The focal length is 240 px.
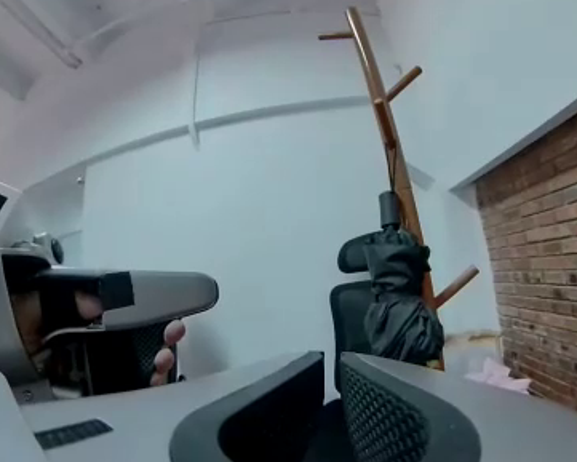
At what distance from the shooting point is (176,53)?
5.379ft

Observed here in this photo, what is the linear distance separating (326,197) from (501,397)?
1.316 meters

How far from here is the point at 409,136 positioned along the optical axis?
1.265 meters

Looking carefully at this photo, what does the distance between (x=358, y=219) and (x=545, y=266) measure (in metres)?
0.930

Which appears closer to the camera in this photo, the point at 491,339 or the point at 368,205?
the point at 491,339

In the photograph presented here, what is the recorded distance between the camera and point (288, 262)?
1.288 m

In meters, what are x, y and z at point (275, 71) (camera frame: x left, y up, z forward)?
(0.125, 1.092, 1.499)

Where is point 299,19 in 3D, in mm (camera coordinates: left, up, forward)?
(-12, 1677, 1569)

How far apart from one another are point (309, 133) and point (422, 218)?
841 mm

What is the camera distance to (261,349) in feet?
4.018

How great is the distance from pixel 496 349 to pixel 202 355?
1.514 metres

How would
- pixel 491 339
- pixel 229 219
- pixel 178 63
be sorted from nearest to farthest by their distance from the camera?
pixel 491 339 → pixel 229 219 → pixel 178 63

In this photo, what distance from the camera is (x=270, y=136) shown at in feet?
4.703

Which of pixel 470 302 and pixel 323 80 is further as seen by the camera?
pixel 323 80

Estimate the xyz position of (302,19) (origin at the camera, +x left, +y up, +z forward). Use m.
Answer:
(-0.037, 1.677, 1.565)

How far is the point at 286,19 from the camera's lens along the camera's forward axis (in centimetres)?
157.9

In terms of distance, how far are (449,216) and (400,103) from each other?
81.1 centimetres

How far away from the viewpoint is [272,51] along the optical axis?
1.532 meters

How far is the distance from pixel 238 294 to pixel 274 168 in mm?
733

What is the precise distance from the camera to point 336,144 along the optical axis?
54.27 inches

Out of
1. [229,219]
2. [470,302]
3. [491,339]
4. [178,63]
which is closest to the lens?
[491,339]

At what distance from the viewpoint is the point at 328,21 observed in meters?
1.543

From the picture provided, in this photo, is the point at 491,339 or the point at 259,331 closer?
the point at 491,339
